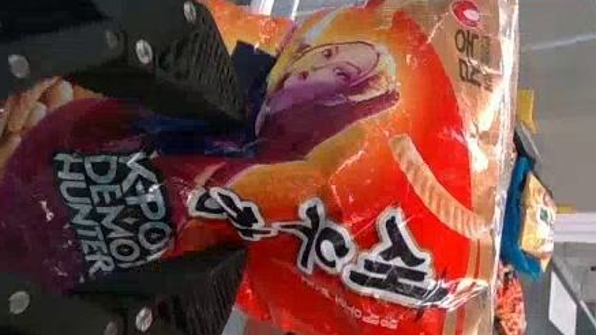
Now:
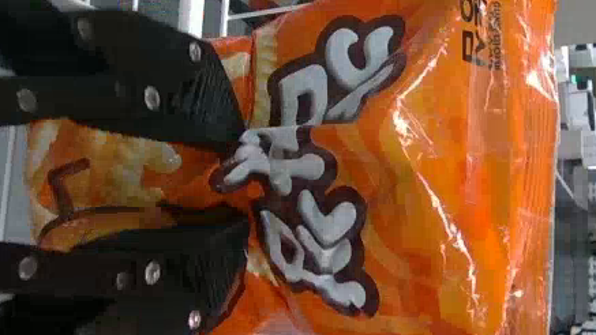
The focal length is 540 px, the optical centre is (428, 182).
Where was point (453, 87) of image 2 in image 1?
moved
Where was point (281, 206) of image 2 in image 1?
moved
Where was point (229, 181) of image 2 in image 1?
moved
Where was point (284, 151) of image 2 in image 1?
moved
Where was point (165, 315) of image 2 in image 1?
on the gripper
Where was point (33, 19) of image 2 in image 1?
on the gripper
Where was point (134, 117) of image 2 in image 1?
on the gripper
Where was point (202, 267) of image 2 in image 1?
on the gripper
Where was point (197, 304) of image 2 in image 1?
on the gripper
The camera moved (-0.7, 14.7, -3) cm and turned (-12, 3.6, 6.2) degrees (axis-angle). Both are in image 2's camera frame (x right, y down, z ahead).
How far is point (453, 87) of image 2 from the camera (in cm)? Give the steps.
In image 1: it moved, so can't triangulate
Depth ≈ 14.6 cm
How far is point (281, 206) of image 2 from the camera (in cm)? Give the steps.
In image 1: it moved, so can't triangulate
Depth ≈ 15.8 cm
